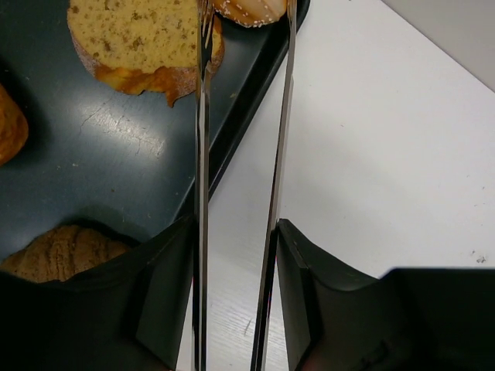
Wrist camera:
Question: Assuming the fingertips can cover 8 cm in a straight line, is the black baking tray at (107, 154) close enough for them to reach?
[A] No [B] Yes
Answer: A

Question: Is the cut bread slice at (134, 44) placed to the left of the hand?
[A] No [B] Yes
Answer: B

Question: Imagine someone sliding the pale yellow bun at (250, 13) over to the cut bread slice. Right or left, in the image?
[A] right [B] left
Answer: B

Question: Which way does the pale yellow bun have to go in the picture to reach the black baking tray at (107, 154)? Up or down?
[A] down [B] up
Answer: A

